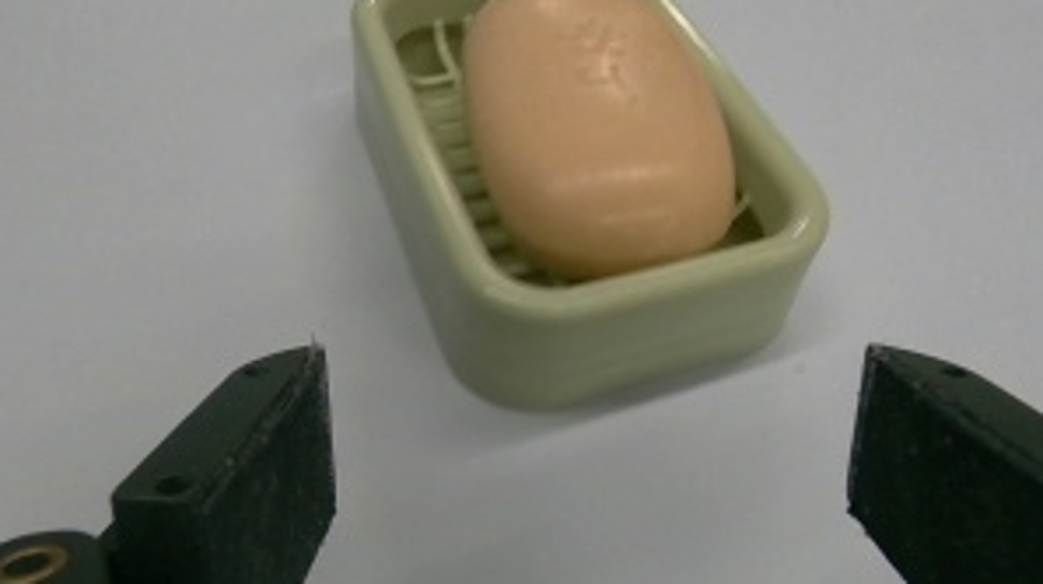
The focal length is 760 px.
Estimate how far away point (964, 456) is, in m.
0.080
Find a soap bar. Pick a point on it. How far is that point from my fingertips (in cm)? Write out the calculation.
Where the fingertips would meet: at (576, 400), depth ~ 11.4 cm
Soap bar: at (600, 127), depth ~ 15.8 cm
Ahead = object depth - fingertip depth = 15.8 - 11.4 = 4.4 cm
Right of the fingertips ~ 0.9 cm
Down from the fingertips ~ -5.4 cm
Straight-line distance = sqrt(ahead**2 + right**2 + down**2) = sqrt(4.4**2 + 0.9**2 + (-5.4)**2) = 7.0 cm
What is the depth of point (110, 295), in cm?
17.6
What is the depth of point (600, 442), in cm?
16.2
